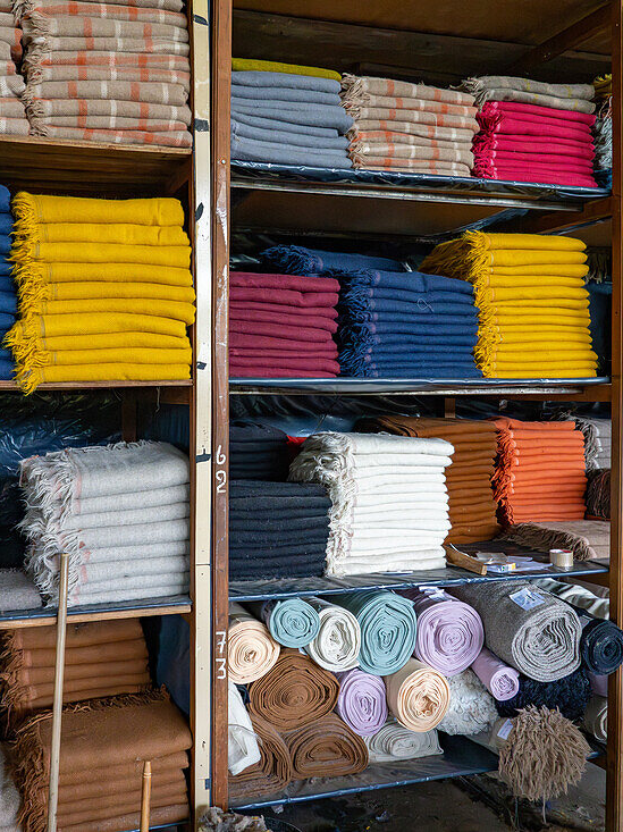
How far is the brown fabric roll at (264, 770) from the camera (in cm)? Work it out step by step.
Edges: (253, 714), (253, 797)
Real span: about 25.0 cm
Span in pixels = 797 - 714 = 83 px
Focal length: about 740 px
Distance from the camera = focal length * real span / span in pixels = 740 * 25.0 / 83 = 222.9 cm
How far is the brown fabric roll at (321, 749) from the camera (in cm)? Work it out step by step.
Edges: (289, 755), (363, 740)
Real span: about 23.5 cm
Span in pixels = sqrt((363 - 289)^2 + (755 - 740)^2) = 76 px
Distance from the camera = focal length * real span / span in pixels = 740 * 23.5 / 76 = 228.8 cm
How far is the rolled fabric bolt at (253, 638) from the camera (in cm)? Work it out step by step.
Edges: (238, 603), (238, 684)
Real span: about 24.1 cm
Span in pixels = 684 - 603 = 81 px
Distance from the camera = focal length * real span / span in pixels = 740 * 24.1 / 81 = 220.2 cm
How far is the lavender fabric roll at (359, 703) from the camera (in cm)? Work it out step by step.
Edges: (362, 670), (362, 736)
Real span: about 20.9 cm
Span in pixels = 736 - 670 = 66 px
Distance from the camera = focal length * real span / span in pixels = 740 * 20.9 / 66 = 234.3 cm
